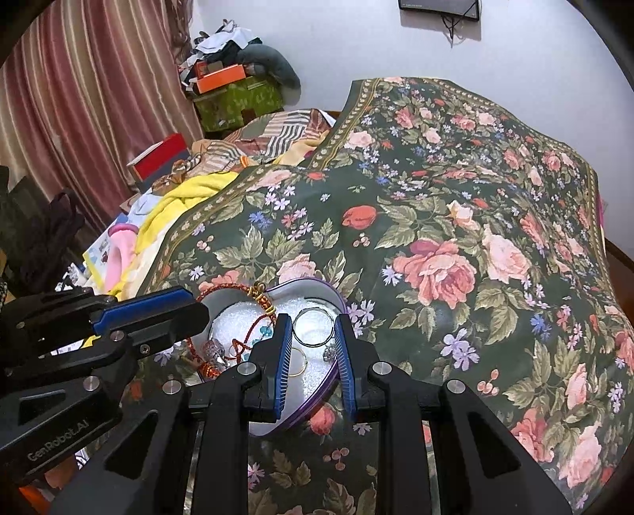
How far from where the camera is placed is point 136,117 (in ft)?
3.58

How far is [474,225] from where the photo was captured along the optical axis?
17.5 centimetres

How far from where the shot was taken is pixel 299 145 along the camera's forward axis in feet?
1.66

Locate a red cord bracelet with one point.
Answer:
(265, 304)

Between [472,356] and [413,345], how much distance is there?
0.134 ft

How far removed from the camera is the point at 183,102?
48.32 inches

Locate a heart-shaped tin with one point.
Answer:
(317, 287)

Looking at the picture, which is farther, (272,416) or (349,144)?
(349,144)

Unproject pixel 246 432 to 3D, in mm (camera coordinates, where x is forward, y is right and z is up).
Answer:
(56, -18, -49)

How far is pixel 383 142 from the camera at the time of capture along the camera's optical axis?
40.6 centimetres

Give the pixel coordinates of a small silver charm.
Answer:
(329, 352)

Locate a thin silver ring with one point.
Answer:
(313, 329)

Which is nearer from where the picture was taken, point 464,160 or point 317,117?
point 464,160

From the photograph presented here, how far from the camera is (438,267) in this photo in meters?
0.15

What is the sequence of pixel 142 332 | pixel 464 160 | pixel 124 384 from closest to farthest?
pixel 124 384 < pixel 142 332 < pixel 464 160

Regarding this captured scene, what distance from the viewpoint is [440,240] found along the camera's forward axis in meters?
0.17

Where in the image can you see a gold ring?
(298, 364)

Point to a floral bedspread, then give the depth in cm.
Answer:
(455, 222), 17.8 cm

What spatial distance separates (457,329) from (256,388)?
0.403 feet

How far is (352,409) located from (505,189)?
354 millimetres

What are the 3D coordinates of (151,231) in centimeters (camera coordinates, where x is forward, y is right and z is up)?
(35.9, -27.2, 5.2)

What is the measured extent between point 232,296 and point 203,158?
77.0 cm

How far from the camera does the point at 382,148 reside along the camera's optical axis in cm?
40.2
